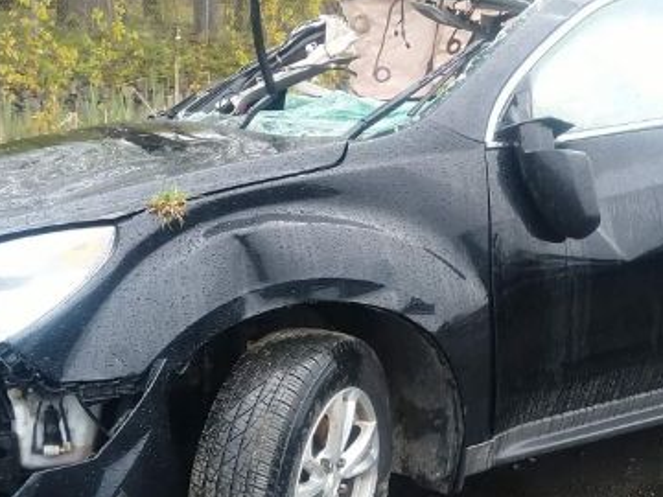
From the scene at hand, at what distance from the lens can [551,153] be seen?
3165 mm

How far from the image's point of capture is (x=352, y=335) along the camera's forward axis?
3106 mm

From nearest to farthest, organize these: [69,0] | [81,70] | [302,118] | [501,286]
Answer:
[501,286], [302,118], [81,70], [69,0]

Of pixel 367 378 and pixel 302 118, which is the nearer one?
pixel 367 378

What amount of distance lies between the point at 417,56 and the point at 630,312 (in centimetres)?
131

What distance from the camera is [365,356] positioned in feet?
9.90

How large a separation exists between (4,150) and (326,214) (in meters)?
1.22

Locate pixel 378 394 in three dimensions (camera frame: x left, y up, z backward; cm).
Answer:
(-13, -39, -307)

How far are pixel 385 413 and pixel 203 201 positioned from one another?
0.77m

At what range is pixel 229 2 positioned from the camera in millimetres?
23279

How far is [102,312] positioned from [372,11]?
7.08 ft

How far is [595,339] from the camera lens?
3379 mm

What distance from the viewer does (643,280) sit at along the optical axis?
343cm

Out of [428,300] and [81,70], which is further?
[81,70]

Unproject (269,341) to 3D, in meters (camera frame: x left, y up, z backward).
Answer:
(0.15, -0.23, -2.90)

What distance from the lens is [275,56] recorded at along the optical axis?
4.76 metres

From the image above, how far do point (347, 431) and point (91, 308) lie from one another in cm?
77

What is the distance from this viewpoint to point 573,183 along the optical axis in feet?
10.4

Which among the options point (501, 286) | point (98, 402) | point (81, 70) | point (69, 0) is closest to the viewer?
point (98, 402)

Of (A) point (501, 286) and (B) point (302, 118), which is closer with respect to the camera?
(A) point (501, 286)

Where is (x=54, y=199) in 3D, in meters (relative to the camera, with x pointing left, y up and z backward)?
(0.66, 0.12, -2.87)

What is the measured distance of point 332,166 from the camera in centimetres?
301

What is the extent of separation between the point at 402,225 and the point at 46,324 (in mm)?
953
